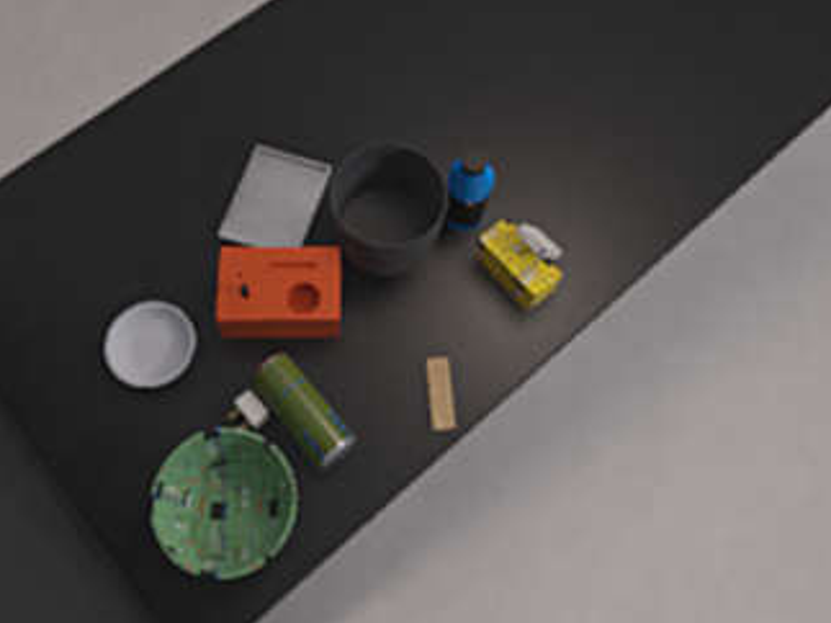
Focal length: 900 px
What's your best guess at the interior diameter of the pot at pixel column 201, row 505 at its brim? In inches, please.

5.8 inches

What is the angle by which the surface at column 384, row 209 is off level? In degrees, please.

0°

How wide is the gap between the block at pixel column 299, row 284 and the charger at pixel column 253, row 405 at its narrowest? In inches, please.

2.9 inches

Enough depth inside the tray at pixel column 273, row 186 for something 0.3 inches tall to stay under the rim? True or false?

true

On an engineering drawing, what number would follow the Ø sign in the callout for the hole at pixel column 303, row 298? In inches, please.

1.6 inches

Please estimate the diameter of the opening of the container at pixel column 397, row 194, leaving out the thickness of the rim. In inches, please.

5.3 inches

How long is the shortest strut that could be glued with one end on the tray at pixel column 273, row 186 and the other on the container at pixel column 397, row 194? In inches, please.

1.3 inches

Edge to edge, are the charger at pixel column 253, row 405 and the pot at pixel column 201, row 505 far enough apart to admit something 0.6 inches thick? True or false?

true

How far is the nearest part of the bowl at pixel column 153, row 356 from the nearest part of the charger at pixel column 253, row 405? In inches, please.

2.9 inches

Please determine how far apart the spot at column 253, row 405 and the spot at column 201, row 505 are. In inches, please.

4.9 inches

